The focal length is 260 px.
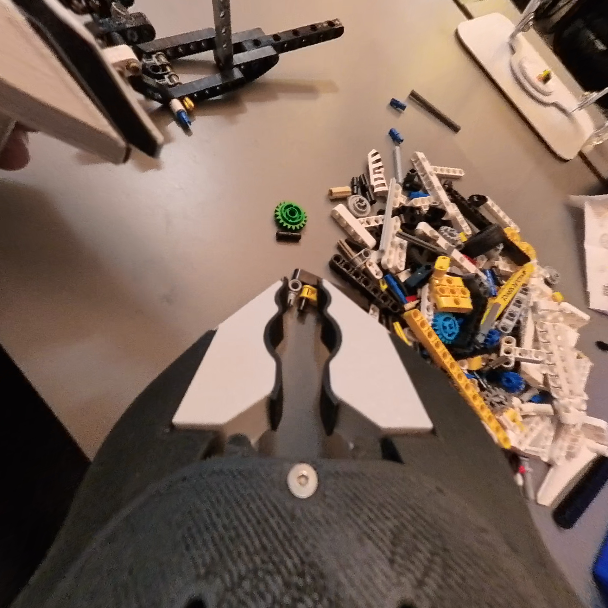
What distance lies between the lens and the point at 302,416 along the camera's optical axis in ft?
0.460

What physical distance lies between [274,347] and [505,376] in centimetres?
16.6

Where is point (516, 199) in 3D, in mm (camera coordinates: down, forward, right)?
(-110, 268, 224)

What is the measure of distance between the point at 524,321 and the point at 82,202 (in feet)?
0.994

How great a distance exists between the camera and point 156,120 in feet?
0.523

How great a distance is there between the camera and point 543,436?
0.181 m

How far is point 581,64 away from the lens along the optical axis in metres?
1.278

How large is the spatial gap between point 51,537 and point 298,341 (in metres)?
0.128

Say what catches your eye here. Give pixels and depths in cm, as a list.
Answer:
- black beam assembly (224, 66): 17.5 cm
- green gear (290, 213): 16.9 cm

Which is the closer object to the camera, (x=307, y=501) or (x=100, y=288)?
(x=307, y=501)

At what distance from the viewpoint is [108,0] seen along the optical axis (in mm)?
128

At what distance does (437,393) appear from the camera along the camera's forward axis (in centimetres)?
7.2

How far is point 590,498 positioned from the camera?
179 millimetres

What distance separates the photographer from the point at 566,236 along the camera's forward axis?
0.914 ft

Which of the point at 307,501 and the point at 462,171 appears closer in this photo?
the point at 307,501

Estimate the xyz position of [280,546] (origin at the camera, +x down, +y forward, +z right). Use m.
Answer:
(0.040, 0.042, -0.004)

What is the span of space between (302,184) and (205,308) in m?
0.112

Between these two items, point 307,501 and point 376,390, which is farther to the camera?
point 376,390
